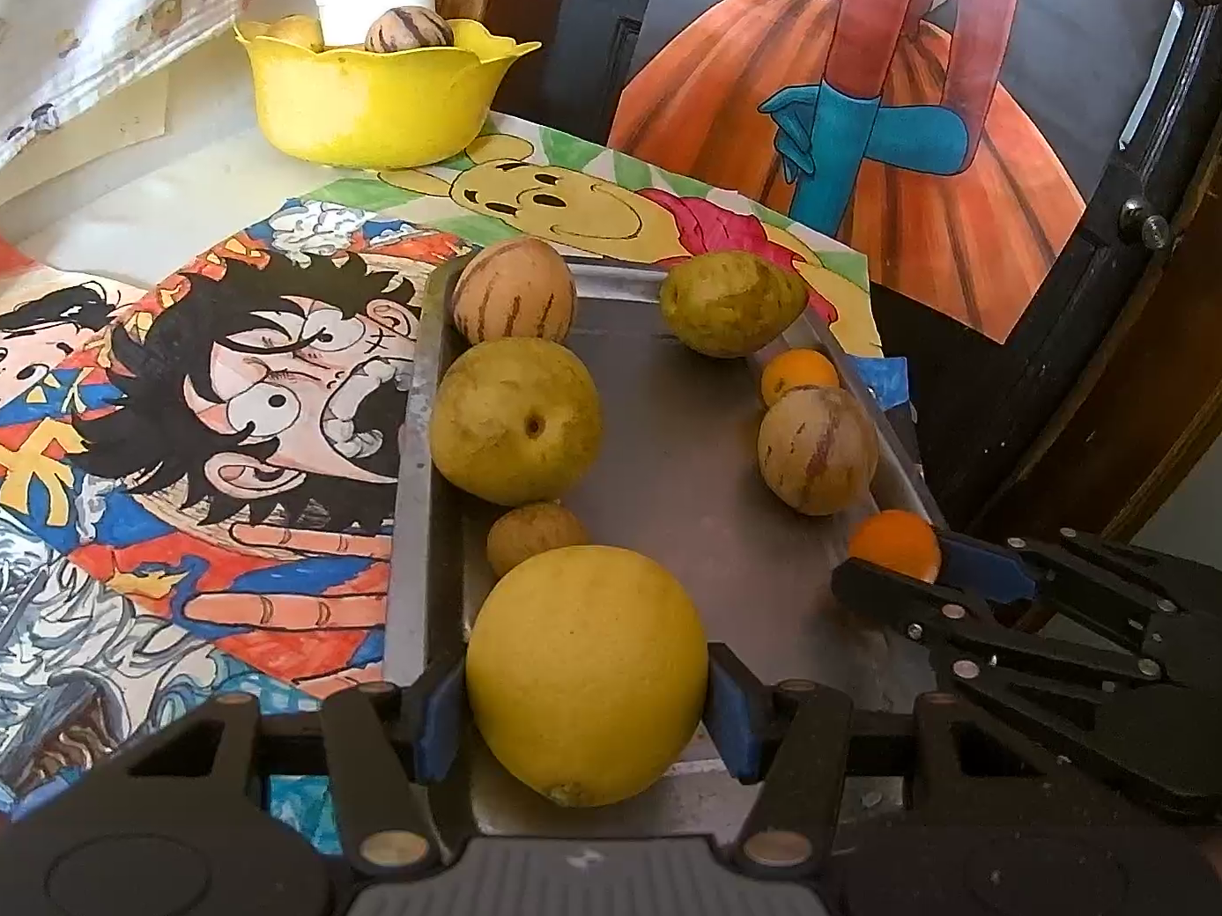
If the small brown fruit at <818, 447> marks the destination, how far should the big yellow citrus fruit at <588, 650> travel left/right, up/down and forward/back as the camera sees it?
8.1 centimeters to the right, then 4.7 centimeters up, then 9.9 centimeters forward
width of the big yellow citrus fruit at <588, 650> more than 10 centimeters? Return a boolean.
false
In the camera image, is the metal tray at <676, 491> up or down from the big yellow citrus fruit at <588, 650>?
up
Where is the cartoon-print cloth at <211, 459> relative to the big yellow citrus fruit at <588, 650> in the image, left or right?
left
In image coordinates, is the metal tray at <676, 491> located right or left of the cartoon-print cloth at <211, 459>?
right
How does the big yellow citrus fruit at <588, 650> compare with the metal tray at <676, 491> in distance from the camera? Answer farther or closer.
closer
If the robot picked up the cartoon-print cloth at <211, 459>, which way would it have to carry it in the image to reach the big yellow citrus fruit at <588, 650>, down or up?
down
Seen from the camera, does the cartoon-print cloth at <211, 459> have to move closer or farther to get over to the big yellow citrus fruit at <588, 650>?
closer
